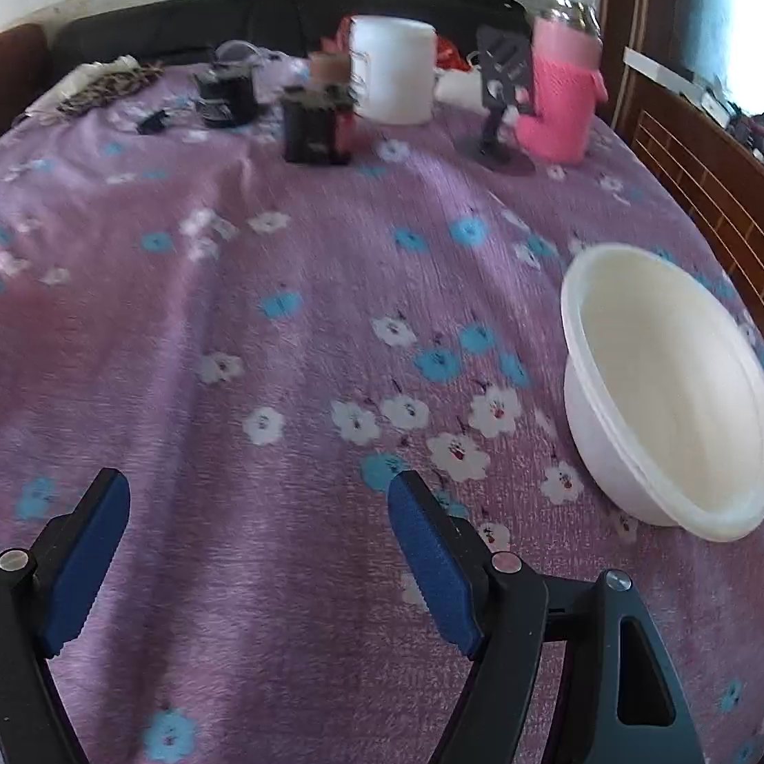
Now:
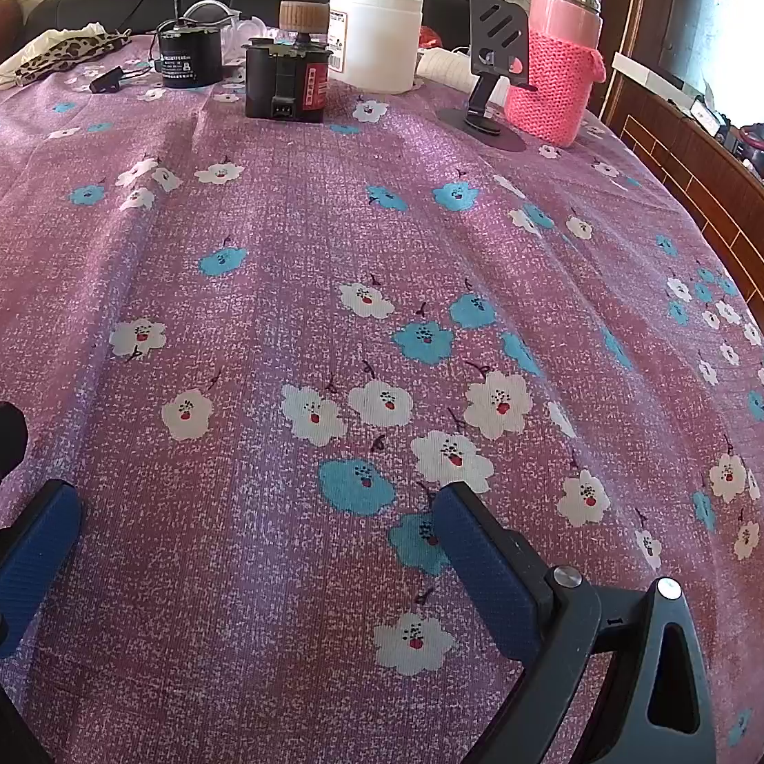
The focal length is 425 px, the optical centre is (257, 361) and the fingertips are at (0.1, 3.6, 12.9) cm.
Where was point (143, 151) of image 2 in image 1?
[201, 200]
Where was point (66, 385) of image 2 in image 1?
[169, 406]
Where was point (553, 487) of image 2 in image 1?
[537, 473]
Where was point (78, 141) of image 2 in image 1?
[139, 189]
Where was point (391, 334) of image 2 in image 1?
[413, 358]
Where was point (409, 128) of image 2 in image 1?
[428, 167]
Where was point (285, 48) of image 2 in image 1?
[316, 101]
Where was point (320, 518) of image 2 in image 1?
[362, 497]
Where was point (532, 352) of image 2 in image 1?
[526, 367]
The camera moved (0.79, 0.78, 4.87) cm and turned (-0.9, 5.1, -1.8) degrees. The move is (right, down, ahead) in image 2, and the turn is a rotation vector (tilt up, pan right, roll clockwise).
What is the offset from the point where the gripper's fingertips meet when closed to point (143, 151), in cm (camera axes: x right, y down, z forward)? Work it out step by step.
Same point in image 1: (201, 200)
Lens distortion: too large to triangulate
Depth by eye ≈ 22.9 cm
Right of the camera ≈ -6.9 cm
Down from the camera ≈ -12.8 cm
From the fingertips = (right, down, depth) − fingertips = (-6.9, -12.8, 22.9) − (0.1, 3.6, 12.9) = (-7.0, -16.4, 10.0) cm
Between the fingers? no
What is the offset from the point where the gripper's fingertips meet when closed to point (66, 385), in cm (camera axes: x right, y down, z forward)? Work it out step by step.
Same point in image 1: (169, 406)
Lens distortion: too large to triangulate
Depth by eye ≈ 13.3 cm
Right of the camera ≈ -6.4 cm
Down from the camera ≈ 0.8 cm
From the fingertips = (right, down, depth) − fingertips = (-6.4, 0.8, 13.3) − (0.1, 3.6, 12.9) = (-6.5, -2.8, 0.4) cm
Between the fingers? no
